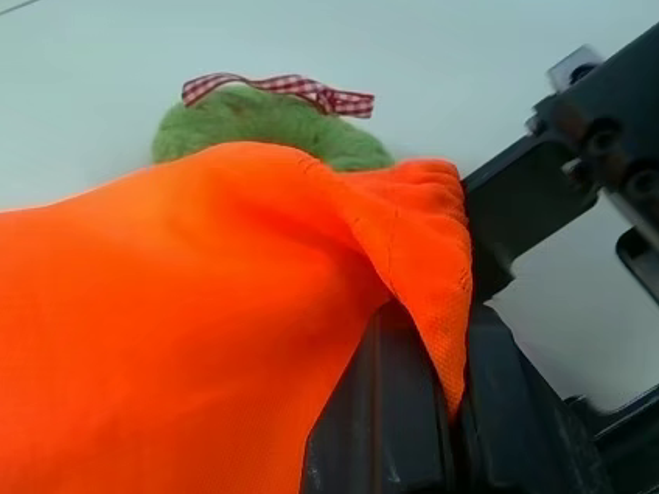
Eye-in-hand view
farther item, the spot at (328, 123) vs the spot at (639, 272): the spot at (328, 123)
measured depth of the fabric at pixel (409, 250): 8 centimeters
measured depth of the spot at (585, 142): 9 centimeters
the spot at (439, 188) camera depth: 10 centimeters
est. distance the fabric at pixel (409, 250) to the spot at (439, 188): 2 centimeters
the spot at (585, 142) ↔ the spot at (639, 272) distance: 3 centimeters
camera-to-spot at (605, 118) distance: 9 centimeters
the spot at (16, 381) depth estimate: 11 centimeters
